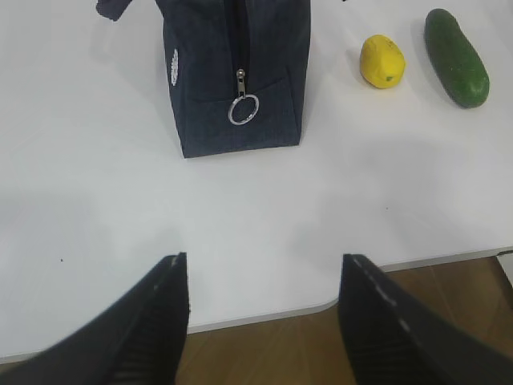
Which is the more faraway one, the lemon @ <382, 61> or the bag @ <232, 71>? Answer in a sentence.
From the camera's viewpoint, the farther of the lemon @ <382, 61> and the bag @ <232, 71> is the lemon.
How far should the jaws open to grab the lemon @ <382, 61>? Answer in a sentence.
A grasp on the lemon @ <382, 61> requires a jaw opening of about 5.3 cm.
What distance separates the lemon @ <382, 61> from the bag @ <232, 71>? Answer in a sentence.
Measured point to point, the lemon @ <382, 61> and the bag @ <232, 71> are 20.4 cm apart.
